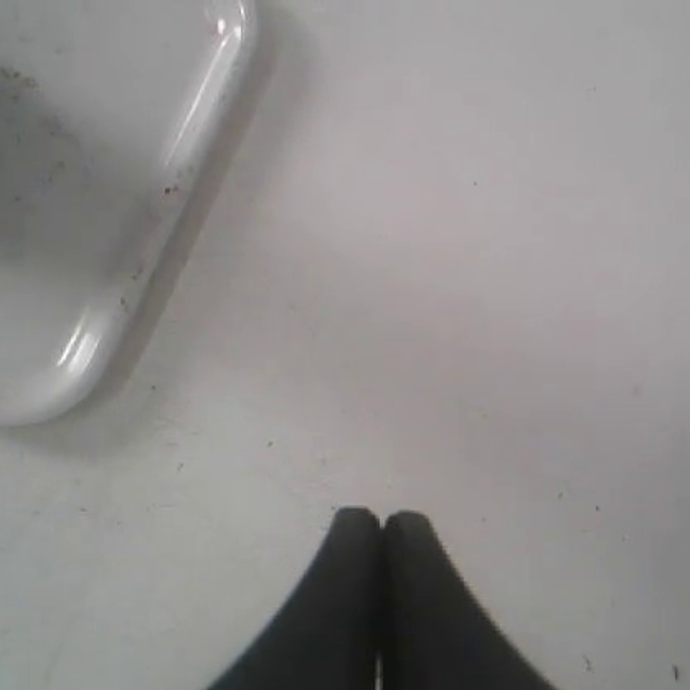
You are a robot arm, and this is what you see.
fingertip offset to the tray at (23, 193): left: 126 mm; up: 26 mm; forward: 197 mm
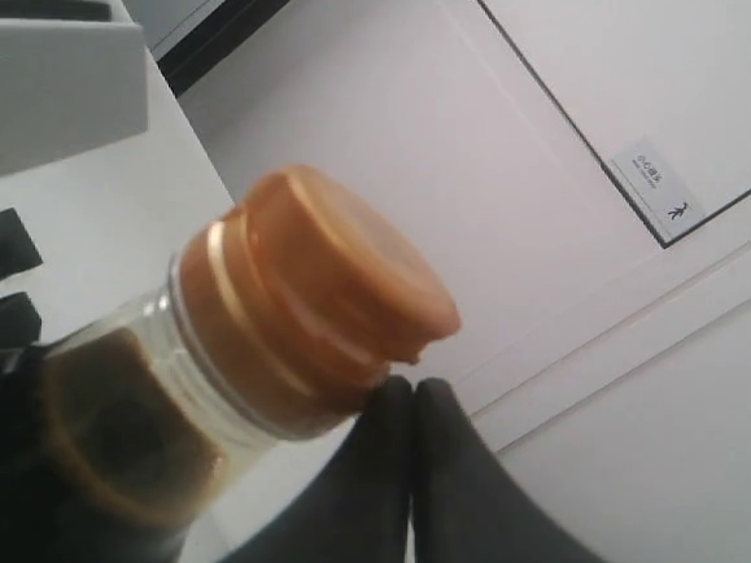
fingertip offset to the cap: left: 16 mm; up: 33 mm; back: 13 mm
